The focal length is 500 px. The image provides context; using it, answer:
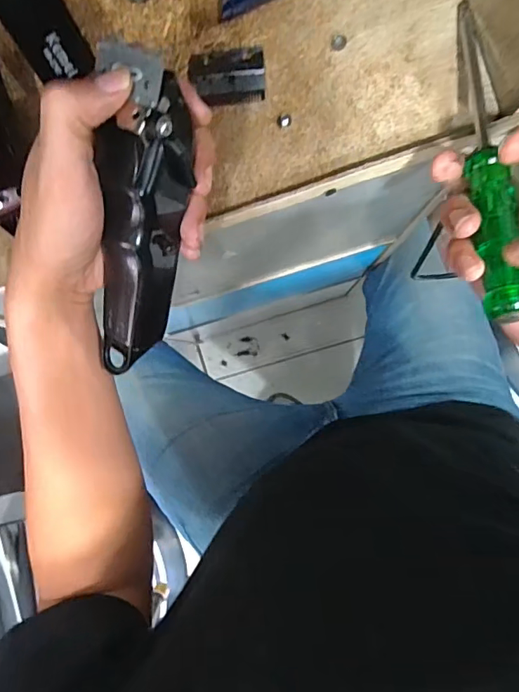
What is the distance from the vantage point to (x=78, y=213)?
0.239 metres

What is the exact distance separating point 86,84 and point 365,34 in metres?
0.185

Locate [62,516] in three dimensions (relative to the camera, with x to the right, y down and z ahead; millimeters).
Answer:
(-138, 119, 344)

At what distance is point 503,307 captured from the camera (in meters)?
0.263

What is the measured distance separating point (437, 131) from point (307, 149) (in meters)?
0.078

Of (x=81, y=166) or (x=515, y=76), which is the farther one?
(x=515, y=76)

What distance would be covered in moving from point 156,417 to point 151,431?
1.9 cm

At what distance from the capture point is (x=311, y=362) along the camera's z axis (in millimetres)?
1793

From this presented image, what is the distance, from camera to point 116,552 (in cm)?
36.4

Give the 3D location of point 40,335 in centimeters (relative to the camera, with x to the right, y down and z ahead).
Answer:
(-12.9, -0.6, 29.0)

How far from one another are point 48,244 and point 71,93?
2.81 inches

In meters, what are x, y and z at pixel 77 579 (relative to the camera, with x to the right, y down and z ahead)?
(-0.131, 0.168, 0.354)

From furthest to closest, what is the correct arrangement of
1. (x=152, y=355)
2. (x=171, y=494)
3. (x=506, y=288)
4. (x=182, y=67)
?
(x=152, y=355)
(x=171, y=494)
(x=182, y=67)
(x=506, y=288)

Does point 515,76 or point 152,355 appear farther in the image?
point 152,355

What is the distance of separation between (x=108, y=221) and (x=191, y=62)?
0.131 meters

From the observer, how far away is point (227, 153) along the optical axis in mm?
318

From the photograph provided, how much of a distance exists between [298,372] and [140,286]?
4.677 ft

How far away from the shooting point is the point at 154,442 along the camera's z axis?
0.634 m

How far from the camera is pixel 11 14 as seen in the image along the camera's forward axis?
0.287m

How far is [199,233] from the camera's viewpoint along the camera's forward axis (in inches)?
10.89

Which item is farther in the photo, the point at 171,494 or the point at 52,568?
the point at 171,494

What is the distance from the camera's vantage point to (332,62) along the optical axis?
12.31 inches

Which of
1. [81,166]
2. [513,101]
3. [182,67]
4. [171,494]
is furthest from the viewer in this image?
[171,494]
